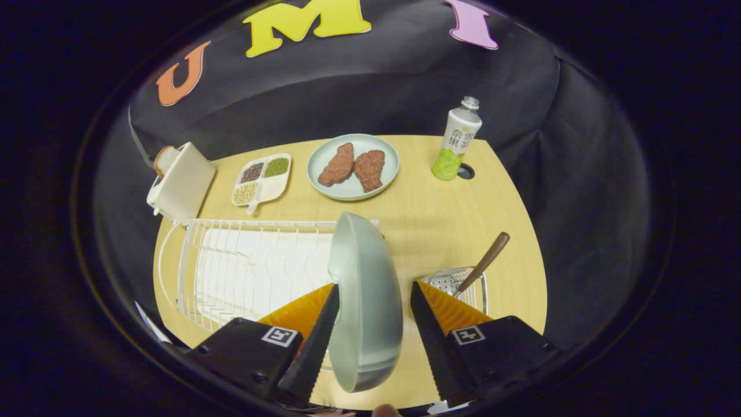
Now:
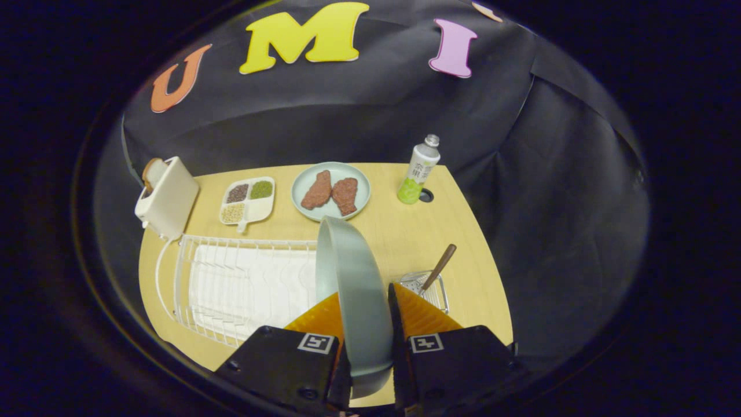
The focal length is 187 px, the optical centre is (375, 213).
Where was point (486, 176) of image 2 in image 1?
[528, 157]
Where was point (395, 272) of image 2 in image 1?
[426, 263]
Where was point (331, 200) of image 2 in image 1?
[353, 175]
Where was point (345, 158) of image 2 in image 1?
[370, 131]
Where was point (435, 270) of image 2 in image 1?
[477, 267]
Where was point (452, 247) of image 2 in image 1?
[504, 235]
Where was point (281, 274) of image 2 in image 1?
[286, 260]
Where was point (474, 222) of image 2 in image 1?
[520, 206]
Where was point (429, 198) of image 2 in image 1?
[470, 175]
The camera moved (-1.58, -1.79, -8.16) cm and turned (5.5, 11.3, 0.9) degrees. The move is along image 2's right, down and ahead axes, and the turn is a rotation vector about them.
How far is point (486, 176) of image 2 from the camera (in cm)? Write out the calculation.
Match in image 1: (528, 157)
Lens distortion: too large to triangulate
Depth by eye ≈ 86.7 cm
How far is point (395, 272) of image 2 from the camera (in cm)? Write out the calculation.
Match in image 1: (426, 263)
Lens distortion: too large to triangulate
Depth by eye ≈ 38.5 cm
